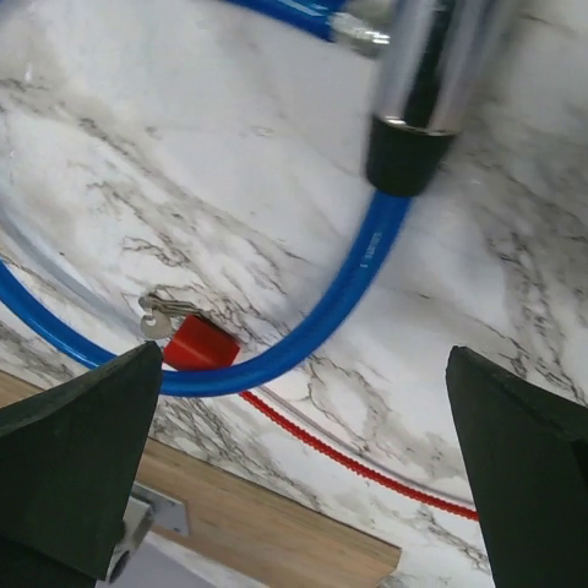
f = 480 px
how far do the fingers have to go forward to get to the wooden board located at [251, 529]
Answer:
Around 0.027 meters
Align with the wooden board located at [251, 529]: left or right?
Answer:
Left
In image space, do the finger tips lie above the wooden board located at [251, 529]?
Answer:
Yes
